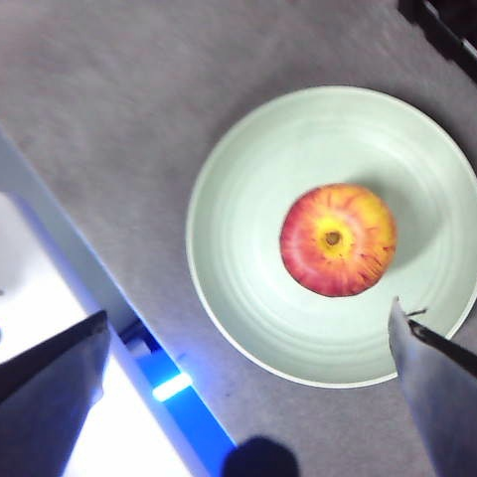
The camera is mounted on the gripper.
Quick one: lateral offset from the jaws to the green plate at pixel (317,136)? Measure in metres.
Right: 0.047 m
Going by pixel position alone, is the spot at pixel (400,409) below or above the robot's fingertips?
Below
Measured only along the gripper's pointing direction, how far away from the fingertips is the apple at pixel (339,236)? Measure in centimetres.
12.9 cm
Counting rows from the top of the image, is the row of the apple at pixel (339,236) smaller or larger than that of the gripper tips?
Smaller
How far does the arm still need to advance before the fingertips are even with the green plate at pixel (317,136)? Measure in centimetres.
21.3 cm
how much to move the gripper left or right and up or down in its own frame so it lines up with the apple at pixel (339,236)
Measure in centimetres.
Right: 5.1 cm, down: 2.2 cm
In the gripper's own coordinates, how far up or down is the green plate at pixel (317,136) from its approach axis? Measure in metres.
Up: 0.023 m
